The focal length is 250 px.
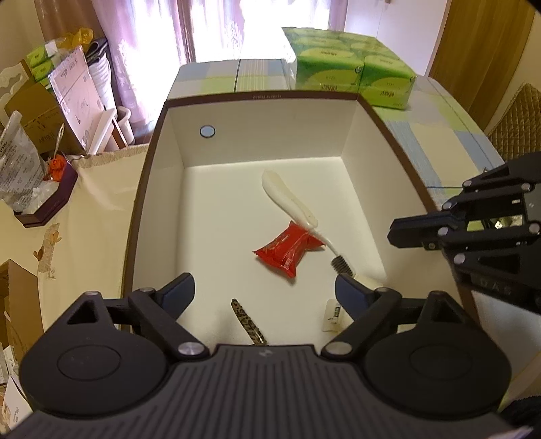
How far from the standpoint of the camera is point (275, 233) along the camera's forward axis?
296 millimetres

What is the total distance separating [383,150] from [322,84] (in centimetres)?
25.1

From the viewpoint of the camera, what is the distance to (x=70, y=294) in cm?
48.6

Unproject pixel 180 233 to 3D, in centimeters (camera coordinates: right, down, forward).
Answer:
(-10.2, 2.3, 28.8)

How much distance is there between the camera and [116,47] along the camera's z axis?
1060mm

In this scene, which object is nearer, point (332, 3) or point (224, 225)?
point (224, 225)

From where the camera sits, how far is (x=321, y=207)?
1.046 feet

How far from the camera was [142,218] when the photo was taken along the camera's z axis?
18.1 centimetres

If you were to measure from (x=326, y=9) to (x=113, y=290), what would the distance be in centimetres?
163.0

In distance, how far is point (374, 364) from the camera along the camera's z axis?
5.0 cm

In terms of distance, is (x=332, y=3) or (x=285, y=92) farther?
(x=332, y=3)

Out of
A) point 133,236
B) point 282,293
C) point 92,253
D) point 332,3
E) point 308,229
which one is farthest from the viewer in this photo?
point 332,3

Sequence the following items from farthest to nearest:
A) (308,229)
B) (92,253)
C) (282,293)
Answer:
(92,253) > (308,229) > (282,293)

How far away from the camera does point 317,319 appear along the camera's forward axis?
23.9 cm

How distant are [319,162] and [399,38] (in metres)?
0.816

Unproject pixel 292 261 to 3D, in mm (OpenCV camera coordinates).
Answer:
(26, 48, 250)

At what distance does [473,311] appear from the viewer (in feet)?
0.428

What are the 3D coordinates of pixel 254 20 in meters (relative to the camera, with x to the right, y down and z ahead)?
(-0.067, -1.088, 1.112)

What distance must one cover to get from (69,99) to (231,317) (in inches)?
41.26

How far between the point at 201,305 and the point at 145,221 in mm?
111

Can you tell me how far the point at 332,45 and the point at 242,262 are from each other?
0.479 metres

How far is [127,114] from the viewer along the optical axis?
130.3 cm

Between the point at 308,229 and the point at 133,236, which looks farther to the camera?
the point at 308,229
